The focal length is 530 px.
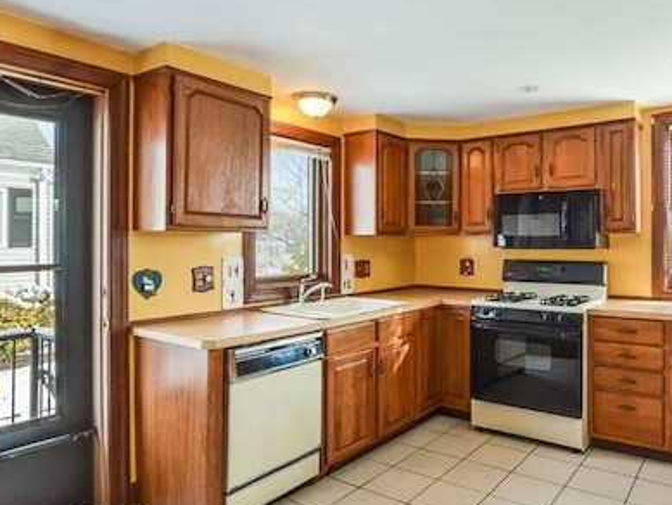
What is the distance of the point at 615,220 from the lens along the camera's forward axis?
3.39m

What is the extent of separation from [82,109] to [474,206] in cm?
267

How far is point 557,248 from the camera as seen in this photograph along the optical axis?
3671 millimetres

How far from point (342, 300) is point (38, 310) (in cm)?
184

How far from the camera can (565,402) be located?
315 cm

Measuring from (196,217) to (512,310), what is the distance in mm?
2030

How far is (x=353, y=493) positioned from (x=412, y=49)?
7.51ft

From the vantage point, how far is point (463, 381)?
3731mm

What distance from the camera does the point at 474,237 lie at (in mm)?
4313

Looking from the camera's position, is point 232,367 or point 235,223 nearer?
point 232,367

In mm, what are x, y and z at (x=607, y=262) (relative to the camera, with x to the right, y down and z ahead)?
(1976, 70, 3637)

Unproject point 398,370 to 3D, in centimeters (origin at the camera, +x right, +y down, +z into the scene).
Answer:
(42, 77, 343)

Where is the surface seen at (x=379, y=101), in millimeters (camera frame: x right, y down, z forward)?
(302, -1017, 3539)

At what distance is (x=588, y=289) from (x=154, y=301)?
9.20 ft

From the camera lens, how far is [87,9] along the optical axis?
2.29 meters

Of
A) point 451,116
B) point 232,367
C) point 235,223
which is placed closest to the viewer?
point 232,367

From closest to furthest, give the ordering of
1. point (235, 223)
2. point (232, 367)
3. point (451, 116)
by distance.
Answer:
point (232, 367) < point (235, 223) < point (451, 116)

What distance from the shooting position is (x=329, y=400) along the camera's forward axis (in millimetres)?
2925

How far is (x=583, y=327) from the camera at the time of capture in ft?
10.1

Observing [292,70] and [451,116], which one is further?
[451,116]

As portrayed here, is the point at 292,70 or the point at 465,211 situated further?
the point at 465,211

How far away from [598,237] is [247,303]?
2.37m

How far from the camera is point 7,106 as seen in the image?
2497 millimetres
